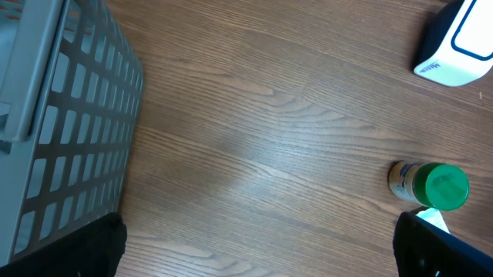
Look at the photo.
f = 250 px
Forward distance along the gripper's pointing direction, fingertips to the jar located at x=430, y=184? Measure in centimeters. 21.1 centimeters
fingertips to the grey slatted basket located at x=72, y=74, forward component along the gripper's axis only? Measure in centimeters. 10.3 centimeters
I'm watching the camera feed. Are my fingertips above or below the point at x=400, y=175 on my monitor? below
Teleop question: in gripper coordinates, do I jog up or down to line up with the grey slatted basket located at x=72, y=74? up
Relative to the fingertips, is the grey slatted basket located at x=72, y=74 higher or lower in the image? higher
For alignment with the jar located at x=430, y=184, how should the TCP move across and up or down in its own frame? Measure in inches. right: 10.0 inches and down: 5.3 inches
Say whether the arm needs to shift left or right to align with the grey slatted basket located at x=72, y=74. left
